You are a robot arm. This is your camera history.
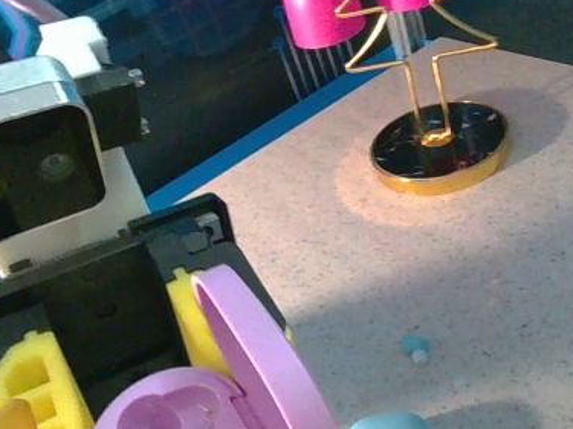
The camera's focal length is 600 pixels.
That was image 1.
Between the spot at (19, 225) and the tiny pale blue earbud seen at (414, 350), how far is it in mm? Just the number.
359
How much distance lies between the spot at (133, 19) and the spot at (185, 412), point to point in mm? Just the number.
680
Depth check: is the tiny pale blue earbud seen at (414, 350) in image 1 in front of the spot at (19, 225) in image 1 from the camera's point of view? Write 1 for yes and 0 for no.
0
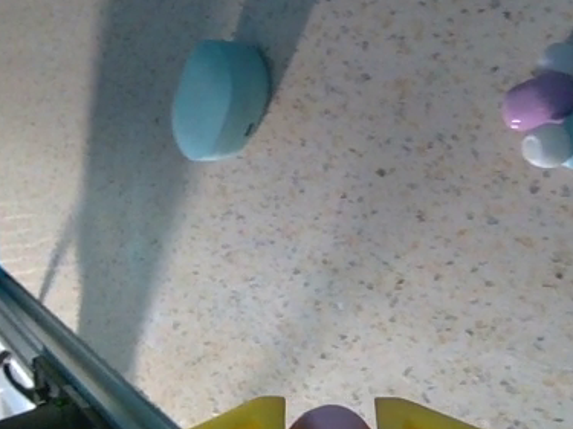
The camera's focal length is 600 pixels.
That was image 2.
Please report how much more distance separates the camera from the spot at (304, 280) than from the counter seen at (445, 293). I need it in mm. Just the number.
60
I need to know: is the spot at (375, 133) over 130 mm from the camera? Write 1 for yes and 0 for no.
1
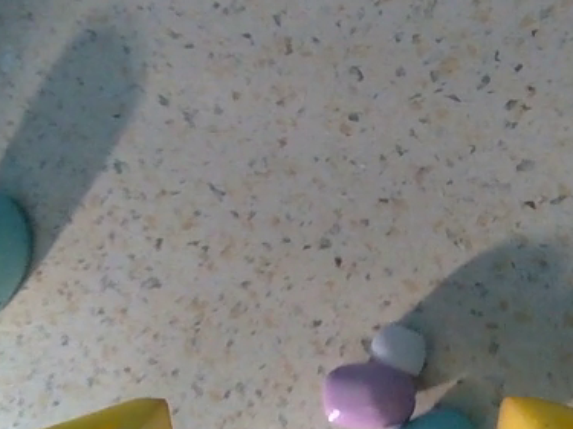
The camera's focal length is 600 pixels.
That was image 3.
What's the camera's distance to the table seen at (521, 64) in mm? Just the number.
123
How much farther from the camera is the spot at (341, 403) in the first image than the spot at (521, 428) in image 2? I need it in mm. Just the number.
269
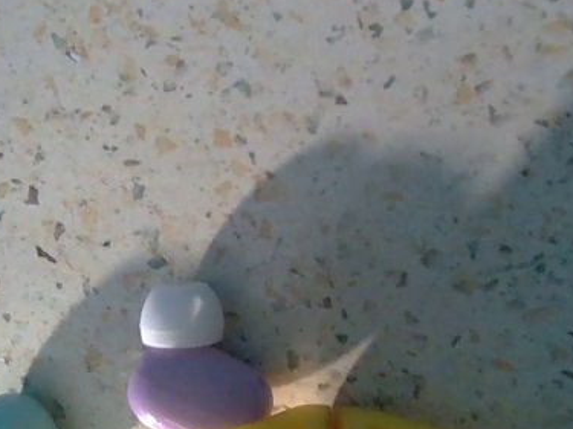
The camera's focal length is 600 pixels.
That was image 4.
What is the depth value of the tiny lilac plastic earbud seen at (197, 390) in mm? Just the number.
86
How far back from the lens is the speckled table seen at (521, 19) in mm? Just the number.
73
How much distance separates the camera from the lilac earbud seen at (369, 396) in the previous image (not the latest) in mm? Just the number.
125
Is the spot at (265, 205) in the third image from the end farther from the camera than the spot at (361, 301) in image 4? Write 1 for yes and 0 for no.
1
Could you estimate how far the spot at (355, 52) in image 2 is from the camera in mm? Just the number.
229
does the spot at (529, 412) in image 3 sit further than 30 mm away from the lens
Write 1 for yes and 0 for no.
1
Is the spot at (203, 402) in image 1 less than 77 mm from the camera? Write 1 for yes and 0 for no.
0
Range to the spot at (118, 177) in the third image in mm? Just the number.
189
